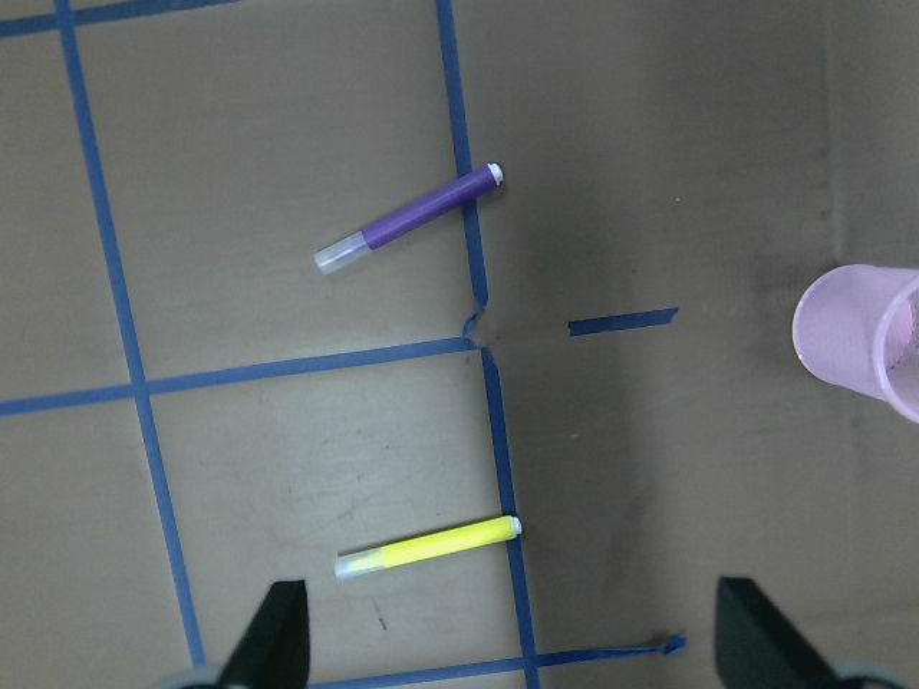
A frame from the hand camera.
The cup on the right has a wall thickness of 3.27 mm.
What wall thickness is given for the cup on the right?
The cup's wall thickness is given as 3.27 mm.
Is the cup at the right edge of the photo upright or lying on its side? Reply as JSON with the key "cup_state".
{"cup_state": "lying on its side"}
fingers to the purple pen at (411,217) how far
30.6 cm
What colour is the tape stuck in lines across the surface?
The tape is blue.
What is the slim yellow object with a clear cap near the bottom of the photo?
It is a marker pen.
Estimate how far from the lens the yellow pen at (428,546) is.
46.3 cm
